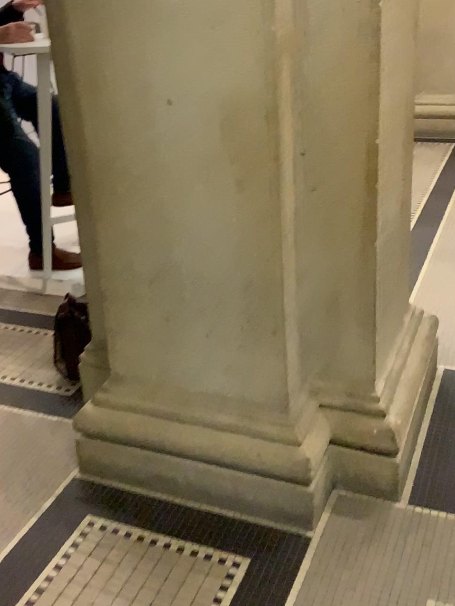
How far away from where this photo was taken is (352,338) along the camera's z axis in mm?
2049

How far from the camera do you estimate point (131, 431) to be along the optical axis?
2.16 meters

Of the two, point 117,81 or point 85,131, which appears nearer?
point 117,81

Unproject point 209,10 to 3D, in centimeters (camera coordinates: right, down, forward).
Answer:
(-4, -64, 162)

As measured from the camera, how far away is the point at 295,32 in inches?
68.9

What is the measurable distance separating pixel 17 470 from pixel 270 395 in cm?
86

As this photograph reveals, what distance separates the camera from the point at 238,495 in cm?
209

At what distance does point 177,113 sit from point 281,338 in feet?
2.01

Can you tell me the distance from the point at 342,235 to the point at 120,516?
98 centimetres

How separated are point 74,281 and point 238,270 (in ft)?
5.70

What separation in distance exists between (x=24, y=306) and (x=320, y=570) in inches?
75.2

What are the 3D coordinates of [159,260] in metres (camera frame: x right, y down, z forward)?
(-0.18, -0.11, 1.96)

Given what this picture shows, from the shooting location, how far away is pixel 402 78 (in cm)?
200

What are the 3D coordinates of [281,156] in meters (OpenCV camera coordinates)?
(0.12, -0.34, 1.74)

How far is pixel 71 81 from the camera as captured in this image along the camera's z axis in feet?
6.23

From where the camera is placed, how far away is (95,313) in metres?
2.17

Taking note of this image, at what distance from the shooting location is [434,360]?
2.59m

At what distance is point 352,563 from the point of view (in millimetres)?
1928

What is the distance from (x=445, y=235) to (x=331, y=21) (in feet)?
7.37
